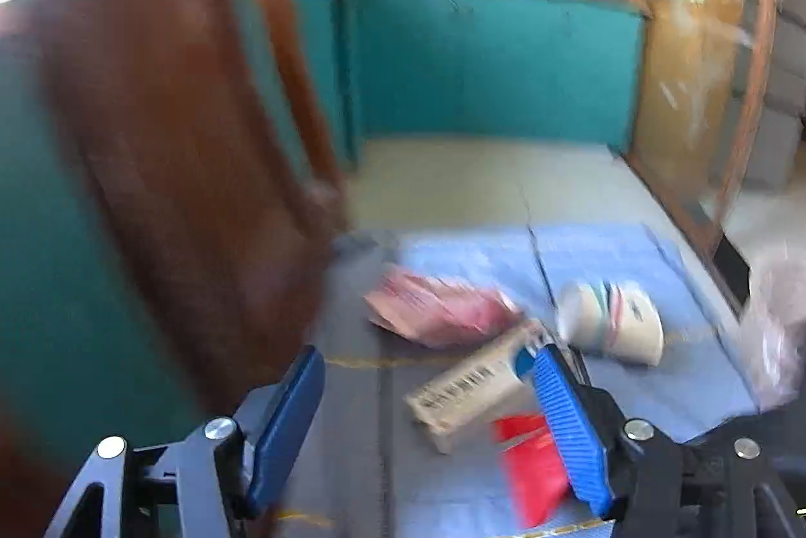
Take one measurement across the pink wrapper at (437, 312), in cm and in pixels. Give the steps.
Physical size: about 13.2 cm
Edges: (365, 295), (507, 329)
Size in pixels = sqrt((507 - 365)^2 + (329 - 295)^2) = 146 px
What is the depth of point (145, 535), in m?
0.047
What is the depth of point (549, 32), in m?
1.450
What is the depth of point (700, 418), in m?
0.250
